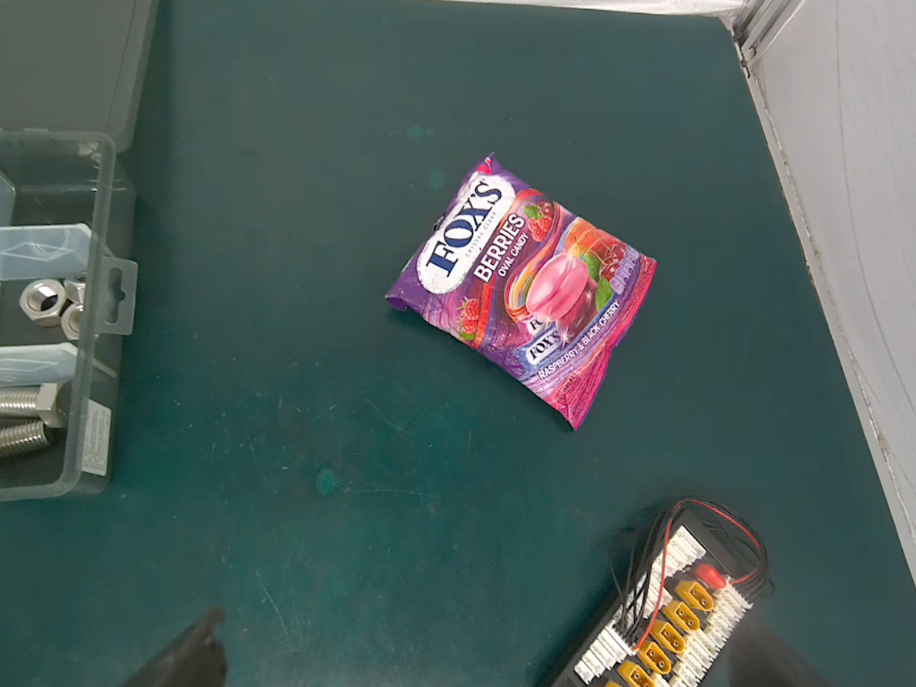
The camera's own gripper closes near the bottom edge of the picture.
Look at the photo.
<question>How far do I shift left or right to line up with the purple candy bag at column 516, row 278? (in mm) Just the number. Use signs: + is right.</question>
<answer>31</answer>
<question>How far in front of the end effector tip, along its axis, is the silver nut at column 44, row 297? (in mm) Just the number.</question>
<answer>237</answer>
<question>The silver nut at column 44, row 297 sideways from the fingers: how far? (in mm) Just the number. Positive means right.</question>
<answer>-258</answer>
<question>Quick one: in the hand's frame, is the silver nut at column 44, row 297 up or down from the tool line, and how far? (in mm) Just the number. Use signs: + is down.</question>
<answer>24</answer>
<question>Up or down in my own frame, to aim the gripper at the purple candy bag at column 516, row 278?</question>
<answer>down</answer>
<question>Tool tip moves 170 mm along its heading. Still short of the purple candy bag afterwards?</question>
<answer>Yes</answer>
